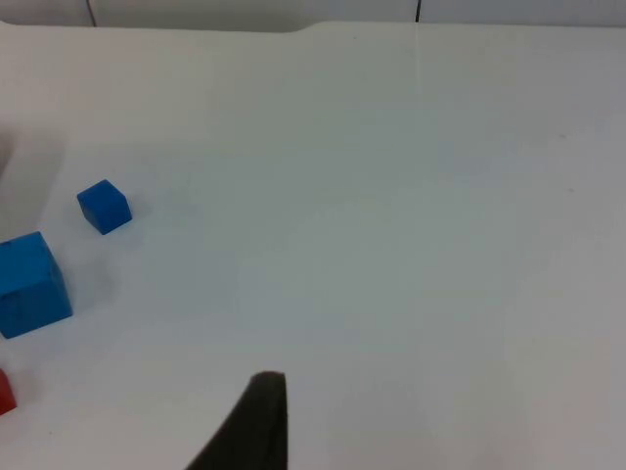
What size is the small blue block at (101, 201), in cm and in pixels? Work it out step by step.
Actual span ≈ 3.9 cm
Edge pixels: (93, 186), (116, 227)
Apparent span = √((116 - 93)² + (227 - 186)²) = 47 px
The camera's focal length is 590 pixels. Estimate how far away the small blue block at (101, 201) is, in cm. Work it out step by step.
Depth = focal length · actual span / apparent span = 590 · 3.9 / 47 = 49.0 cm
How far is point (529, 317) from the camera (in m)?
0.460
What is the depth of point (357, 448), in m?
0.395
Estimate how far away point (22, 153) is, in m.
0.580
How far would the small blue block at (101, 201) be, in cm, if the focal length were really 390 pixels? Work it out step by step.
Depth = focal length · actual span / apparent span = 390 · 3.9 / 47 = 32.4 cm
